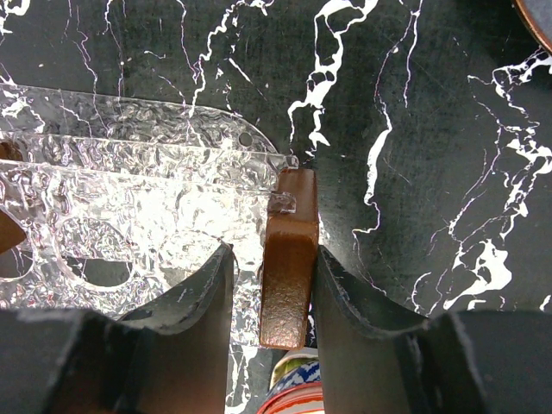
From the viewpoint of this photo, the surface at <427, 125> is 20.0 cm away.
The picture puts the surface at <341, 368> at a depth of 8.0 cm.
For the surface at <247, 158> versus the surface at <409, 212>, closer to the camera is the surface at <247, 158>.
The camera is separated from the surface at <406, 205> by 21.8 cm.
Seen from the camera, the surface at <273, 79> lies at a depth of 20.0 cm.
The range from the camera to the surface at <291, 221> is 12.2 cm.
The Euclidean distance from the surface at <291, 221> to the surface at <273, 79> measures 11.3 cm.
